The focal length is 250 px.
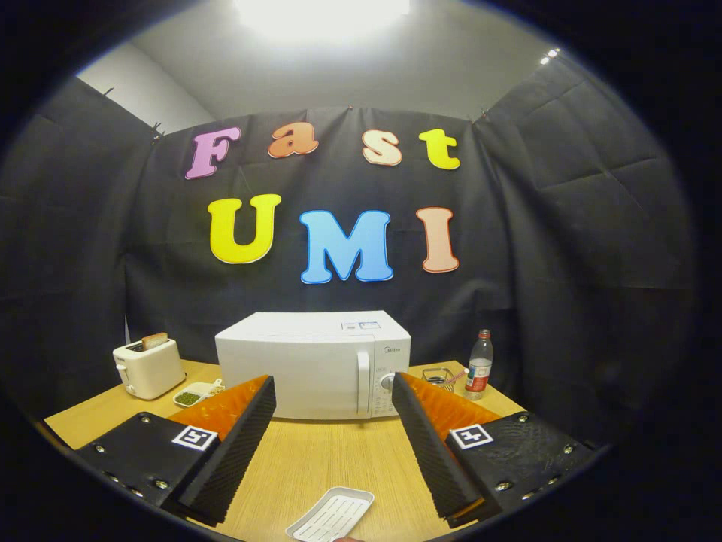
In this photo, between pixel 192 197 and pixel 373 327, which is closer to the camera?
pixel 373 327

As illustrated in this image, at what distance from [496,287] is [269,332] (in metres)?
0.833

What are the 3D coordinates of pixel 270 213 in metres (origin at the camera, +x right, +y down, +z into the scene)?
(-0.345, -0.259, 0.884)

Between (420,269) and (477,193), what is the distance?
480 millimetres

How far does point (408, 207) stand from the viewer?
0.936 meters

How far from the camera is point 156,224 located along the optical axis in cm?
77.8

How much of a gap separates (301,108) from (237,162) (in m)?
0.502

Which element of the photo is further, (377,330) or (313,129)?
(313,129)

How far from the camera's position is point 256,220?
0.875m

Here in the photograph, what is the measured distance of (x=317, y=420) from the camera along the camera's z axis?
1.424ft

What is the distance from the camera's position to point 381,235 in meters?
0.916

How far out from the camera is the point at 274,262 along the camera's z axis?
86.9 cm

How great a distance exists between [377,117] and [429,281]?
92.0 cm

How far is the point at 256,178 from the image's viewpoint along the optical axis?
2.933 ft

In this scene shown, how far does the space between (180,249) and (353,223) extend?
0.714 m

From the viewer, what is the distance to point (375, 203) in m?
0.927

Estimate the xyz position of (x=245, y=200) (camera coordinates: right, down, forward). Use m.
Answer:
(-0.457, -0.332, 0.878)

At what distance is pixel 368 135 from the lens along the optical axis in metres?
0.960

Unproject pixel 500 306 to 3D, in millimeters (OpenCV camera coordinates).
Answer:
(552, 152, 849)

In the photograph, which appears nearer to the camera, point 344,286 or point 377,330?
point 377,330

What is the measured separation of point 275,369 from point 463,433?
0.431 metres
